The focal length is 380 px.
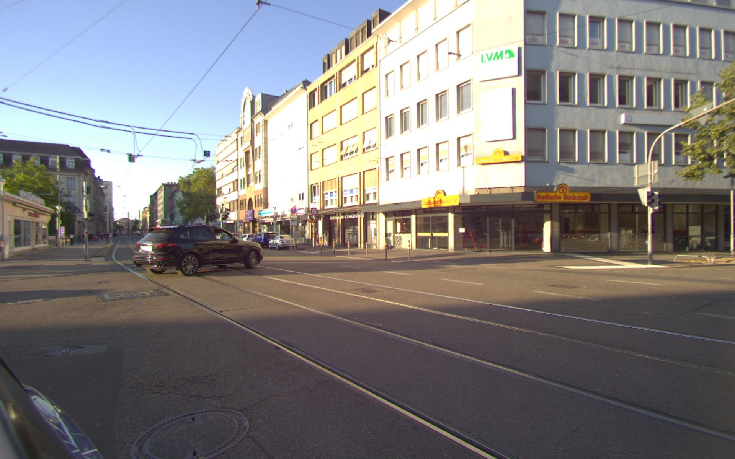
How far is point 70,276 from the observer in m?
14.2

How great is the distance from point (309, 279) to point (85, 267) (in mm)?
12620

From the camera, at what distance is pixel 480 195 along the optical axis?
21226 mm

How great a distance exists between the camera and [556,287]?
390 inches

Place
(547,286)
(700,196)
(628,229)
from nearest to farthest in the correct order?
(547,286)
(700,196)
(628,229)

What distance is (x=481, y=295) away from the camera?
8.60 meters

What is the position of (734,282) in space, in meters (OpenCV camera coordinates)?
(10.12, 1.43, 10.39)

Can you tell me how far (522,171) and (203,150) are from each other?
17.0 m

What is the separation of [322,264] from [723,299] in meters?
14.2

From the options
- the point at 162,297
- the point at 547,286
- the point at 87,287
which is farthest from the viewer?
the point at 87,287

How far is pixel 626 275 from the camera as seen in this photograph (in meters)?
12.5

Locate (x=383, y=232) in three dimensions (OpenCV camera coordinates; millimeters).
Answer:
(1615, 311, 28859)

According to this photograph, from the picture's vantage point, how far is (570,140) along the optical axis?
68.9ft

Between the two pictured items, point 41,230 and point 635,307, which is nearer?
point 635,307

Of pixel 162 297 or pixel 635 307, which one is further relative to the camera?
pixel 162 297

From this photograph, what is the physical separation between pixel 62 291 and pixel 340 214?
2431cm

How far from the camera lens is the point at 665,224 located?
21664mm

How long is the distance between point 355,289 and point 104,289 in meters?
6.79

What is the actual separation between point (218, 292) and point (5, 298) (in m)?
5.03

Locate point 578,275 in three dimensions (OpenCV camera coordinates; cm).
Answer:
(728, 155, 1284)

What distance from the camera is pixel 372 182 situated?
3045 centimetres

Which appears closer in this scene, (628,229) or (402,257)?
(402,257)

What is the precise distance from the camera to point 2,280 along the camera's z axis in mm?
13409
